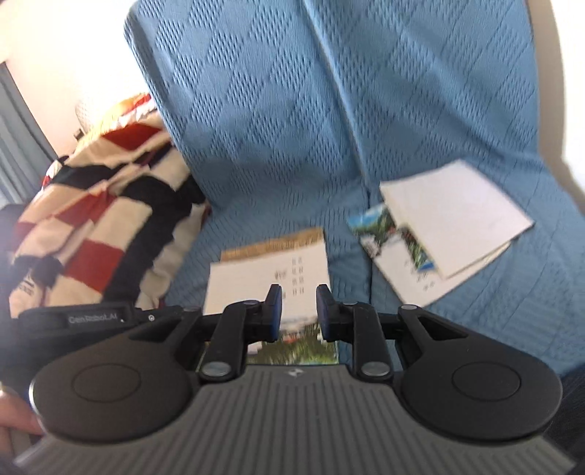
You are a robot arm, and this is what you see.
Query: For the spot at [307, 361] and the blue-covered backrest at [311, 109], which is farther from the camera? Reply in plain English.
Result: Comparing the spot at [307, 361] with the blue-covered backrest at [311, 109], the object at greater depth is the blue-covered backrest at [311, 109].
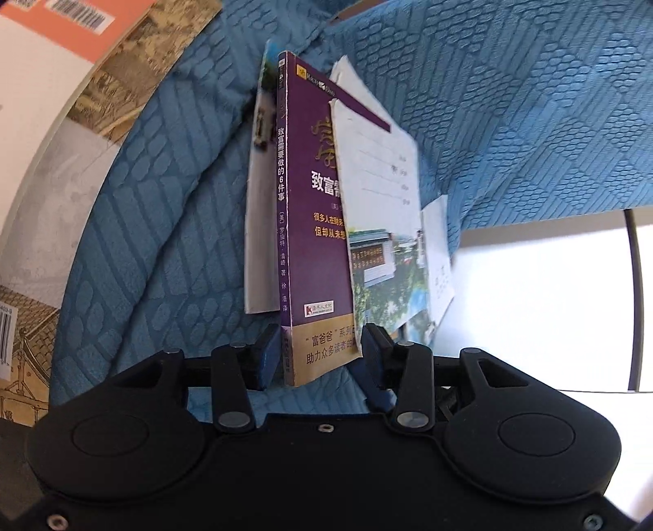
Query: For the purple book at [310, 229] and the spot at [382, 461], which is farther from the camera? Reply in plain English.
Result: Comparing the purple book at [310, 229] with the spot at [382, 461], the object at greater depth is the purple book at [310, 229].
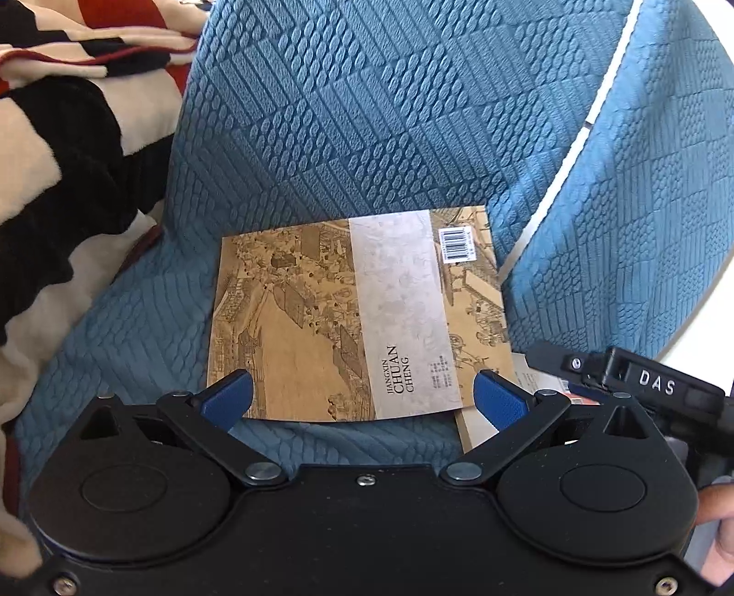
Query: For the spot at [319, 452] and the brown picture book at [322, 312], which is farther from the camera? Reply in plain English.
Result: Comparing the spot at [319, 452] with the brown picture book at [322, 312], the object at greater depth is the brown picture book at [322, 312].
